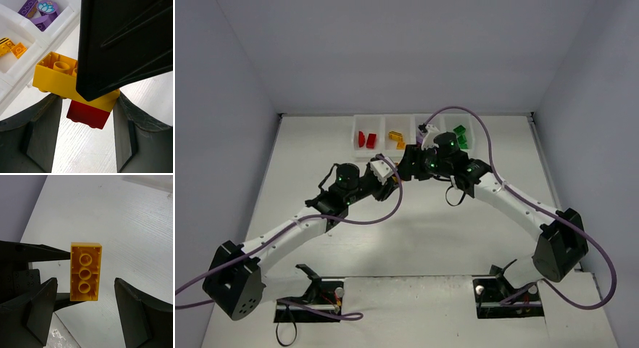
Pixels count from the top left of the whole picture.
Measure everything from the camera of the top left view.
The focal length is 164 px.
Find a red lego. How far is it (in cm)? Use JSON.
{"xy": [88, 115], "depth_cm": 12.9}
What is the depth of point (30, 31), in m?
0.347
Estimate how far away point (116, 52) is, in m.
0.074
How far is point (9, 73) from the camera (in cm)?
33.8
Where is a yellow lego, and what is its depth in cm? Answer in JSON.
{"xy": [58, 74], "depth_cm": 11.4}
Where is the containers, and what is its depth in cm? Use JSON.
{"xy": [22, 23], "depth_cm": 34.3}
